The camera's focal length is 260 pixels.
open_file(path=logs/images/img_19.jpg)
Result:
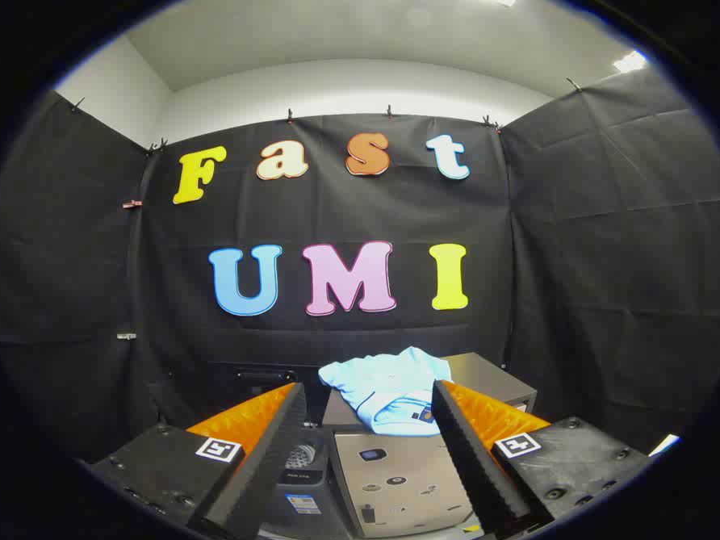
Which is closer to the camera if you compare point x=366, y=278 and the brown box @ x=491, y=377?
The brown box @ x=491, y=377
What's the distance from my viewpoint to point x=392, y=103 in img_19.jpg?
Around 1178 millimeters
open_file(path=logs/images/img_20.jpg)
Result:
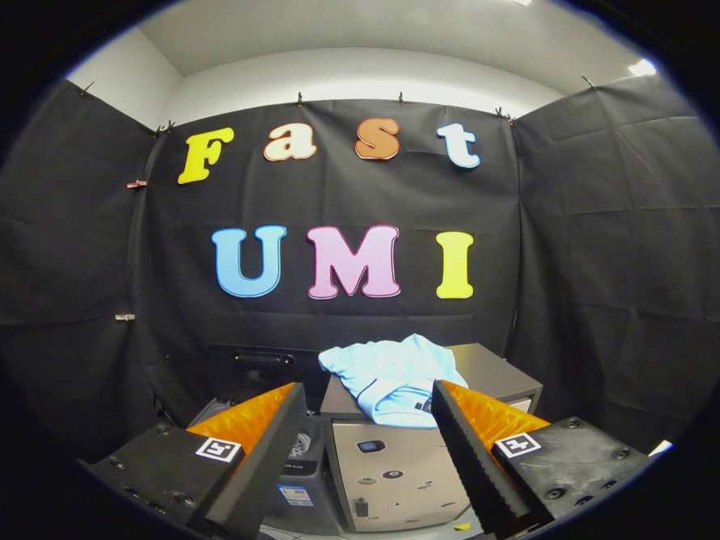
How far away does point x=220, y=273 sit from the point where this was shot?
Around 995 millimeters
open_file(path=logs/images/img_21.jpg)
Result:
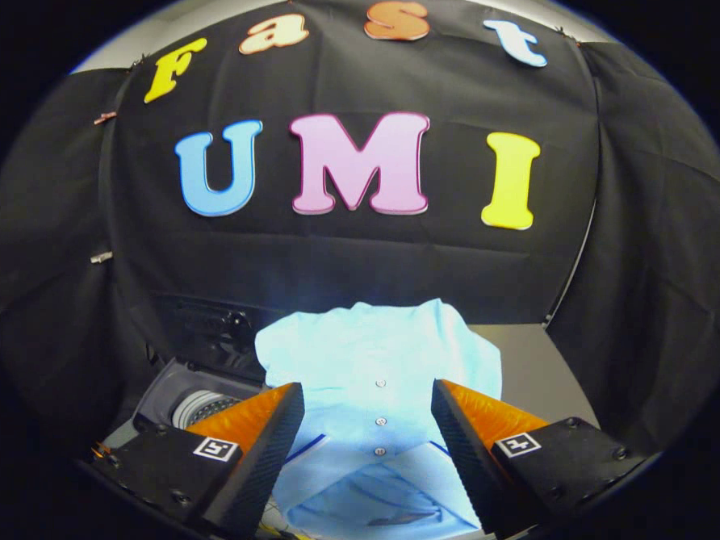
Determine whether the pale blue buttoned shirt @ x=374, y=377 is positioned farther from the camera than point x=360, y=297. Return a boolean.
False
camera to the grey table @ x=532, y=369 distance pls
Around 261 millimeters
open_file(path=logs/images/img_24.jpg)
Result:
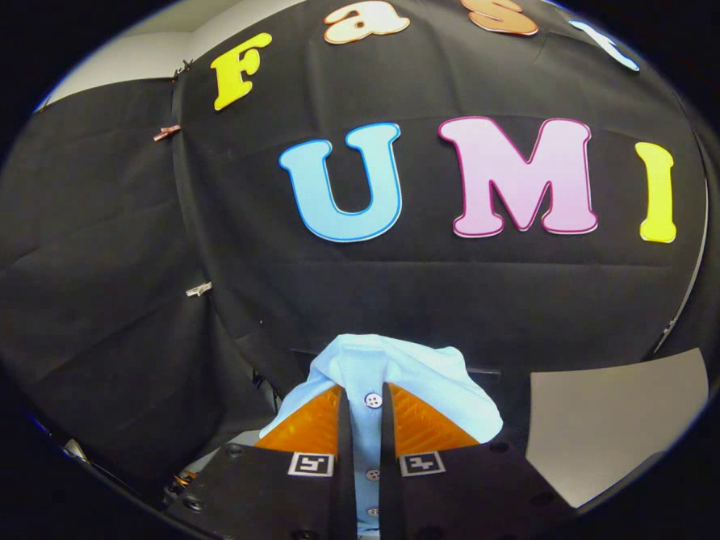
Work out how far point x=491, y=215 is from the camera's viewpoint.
Around 529 millimeters
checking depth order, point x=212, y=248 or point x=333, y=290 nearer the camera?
Point x=333, y=290
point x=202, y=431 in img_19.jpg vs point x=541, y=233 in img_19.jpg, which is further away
Point x=541, y=233 in img_19.jpg
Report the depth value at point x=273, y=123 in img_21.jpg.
Around 588 millimeters
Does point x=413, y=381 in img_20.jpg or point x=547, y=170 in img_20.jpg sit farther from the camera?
Point x=547, y=170 in img_20.jpg
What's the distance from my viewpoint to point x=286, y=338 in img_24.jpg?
Around 985 millimeters
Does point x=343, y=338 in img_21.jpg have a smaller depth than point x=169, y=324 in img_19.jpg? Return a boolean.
True
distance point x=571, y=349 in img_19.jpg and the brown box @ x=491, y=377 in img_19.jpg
Around 603 millimeters
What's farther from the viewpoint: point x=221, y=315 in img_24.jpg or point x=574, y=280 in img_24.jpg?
Point x=221, y=315 in img_24.jpg
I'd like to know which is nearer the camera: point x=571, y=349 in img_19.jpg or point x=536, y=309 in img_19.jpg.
Point x=571, y=349 in img_19.jpg
